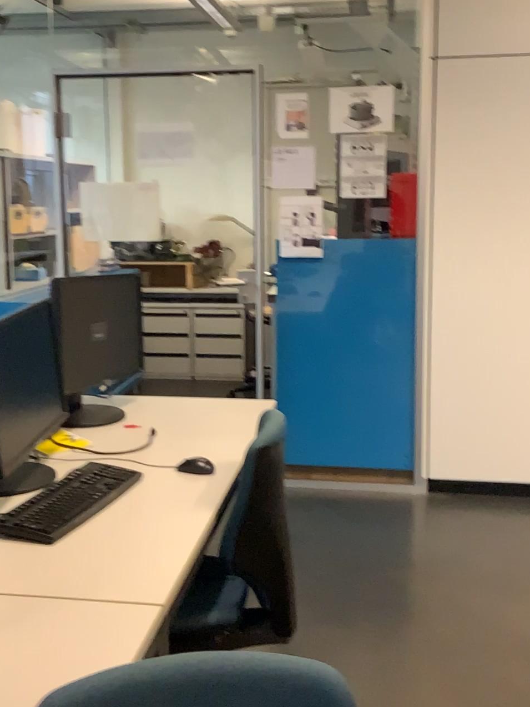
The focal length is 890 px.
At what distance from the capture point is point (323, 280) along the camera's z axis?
4.38m

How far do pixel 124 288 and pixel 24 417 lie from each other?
91 cm

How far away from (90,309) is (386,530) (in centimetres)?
179

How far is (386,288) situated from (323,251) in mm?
355

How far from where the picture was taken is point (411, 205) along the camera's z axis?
14.3 feet

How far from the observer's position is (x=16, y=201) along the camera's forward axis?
4.70m

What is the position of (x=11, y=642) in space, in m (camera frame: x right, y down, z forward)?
(-0.43, 0.49, 1.52)

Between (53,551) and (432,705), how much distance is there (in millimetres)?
1314

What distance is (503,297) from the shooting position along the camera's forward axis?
424cm

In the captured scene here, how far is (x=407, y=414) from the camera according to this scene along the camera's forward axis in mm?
4433

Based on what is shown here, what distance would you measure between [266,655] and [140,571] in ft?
2.56

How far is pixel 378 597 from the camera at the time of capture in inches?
129

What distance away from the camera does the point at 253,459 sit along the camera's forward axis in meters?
2.16

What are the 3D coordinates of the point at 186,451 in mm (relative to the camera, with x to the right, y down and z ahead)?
(-226, 280, 2571)

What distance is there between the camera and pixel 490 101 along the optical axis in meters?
4.08

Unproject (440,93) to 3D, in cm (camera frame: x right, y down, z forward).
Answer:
(82, -121, 410)

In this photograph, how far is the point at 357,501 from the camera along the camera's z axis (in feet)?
14.2
